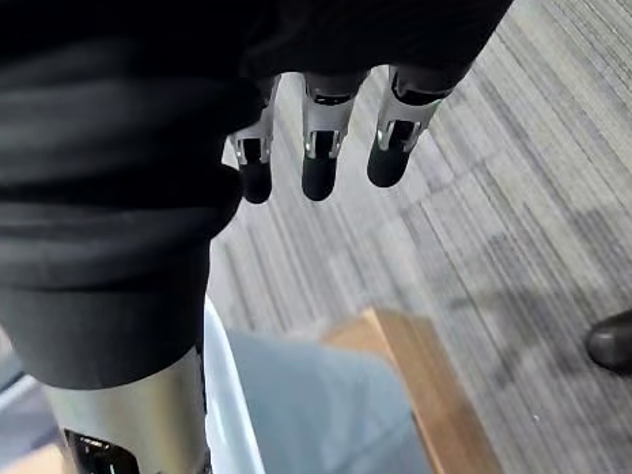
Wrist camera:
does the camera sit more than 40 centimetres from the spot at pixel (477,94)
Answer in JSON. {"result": true}
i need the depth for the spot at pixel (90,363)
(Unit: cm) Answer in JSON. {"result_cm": 6}
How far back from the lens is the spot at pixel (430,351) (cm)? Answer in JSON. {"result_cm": 62}
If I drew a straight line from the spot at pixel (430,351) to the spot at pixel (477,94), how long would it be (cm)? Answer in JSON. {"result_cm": 39}
